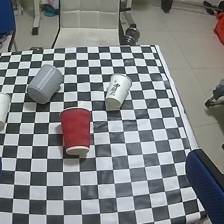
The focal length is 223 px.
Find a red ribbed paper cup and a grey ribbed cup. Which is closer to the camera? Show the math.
Red ribbed paper cup: at (75, 130), depth ≈ 54.7 cm
Grey ribbed cup: at (45, 83), depth ≈ 63.7 cm
Comparison: 54.7 < 63.7
Closer: red ribbed paper cup
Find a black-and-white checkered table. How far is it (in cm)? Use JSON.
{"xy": [94, 202], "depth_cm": 48.3}
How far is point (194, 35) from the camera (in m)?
2.309
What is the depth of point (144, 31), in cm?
226.4
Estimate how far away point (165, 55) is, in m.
2.019
